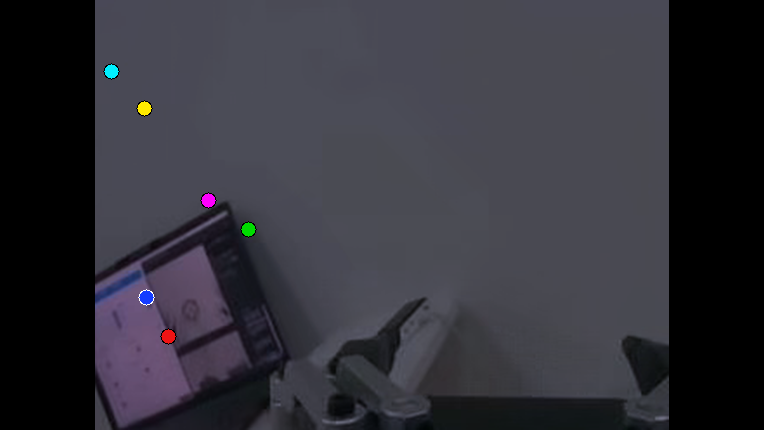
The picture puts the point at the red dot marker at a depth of 936mm.
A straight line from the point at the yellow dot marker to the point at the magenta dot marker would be 162mm long.
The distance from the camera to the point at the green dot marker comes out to 870mm.
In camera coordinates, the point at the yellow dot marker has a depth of 901mm.
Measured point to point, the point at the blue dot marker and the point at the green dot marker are 211mm apart.
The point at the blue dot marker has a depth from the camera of 949mm.
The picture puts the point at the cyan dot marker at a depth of 911mm.
